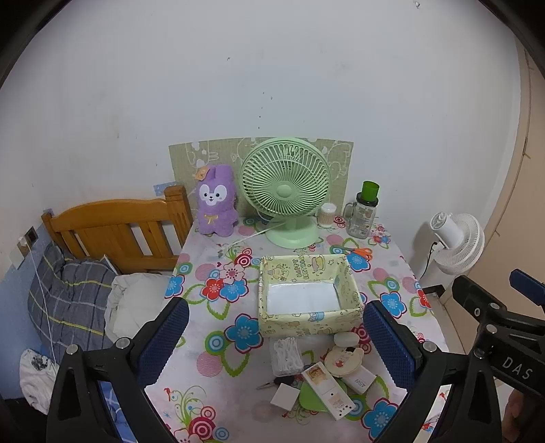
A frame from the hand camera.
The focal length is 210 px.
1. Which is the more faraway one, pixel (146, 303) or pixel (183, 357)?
pixel (146, 303)
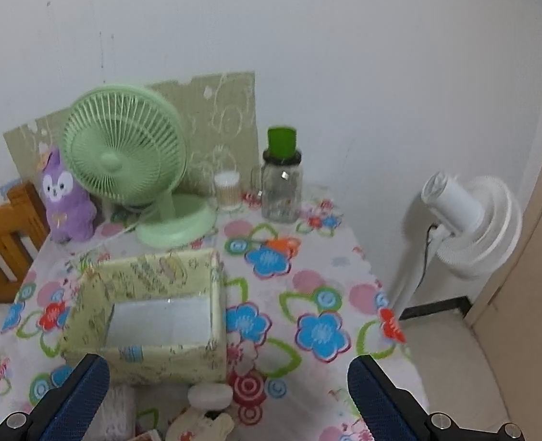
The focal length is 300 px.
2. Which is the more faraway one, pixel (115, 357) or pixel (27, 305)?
pixel (27, 305)
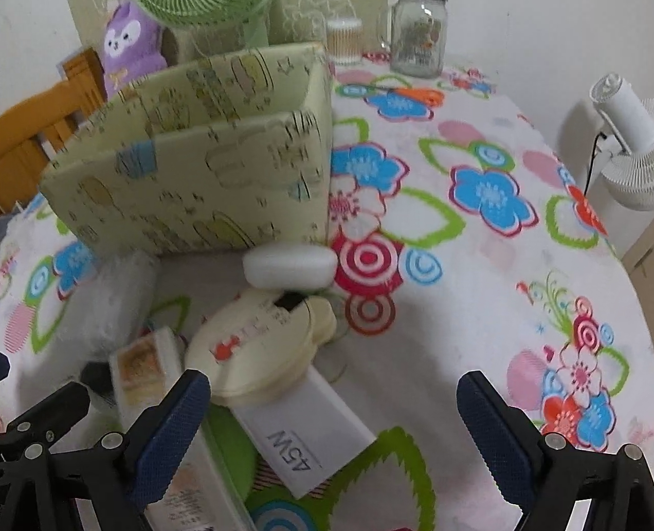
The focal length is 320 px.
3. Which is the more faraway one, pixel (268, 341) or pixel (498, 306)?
pixel (498, 306)
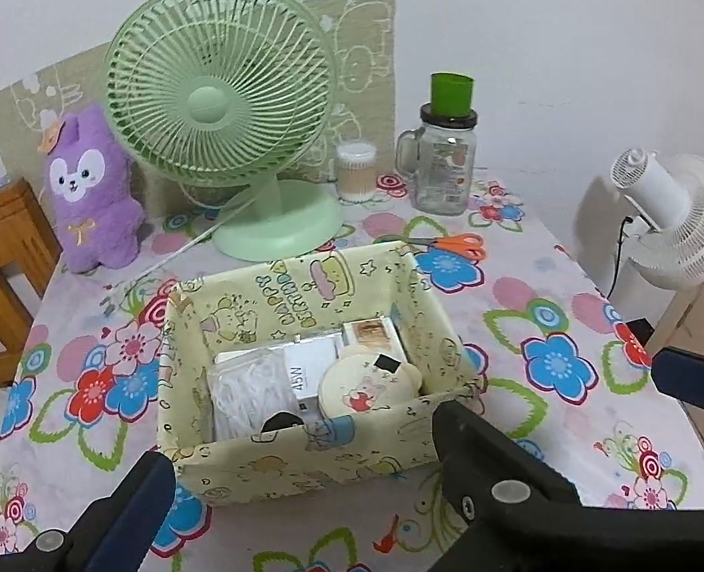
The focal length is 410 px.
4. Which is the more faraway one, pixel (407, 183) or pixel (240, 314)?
pixel (407, 183)
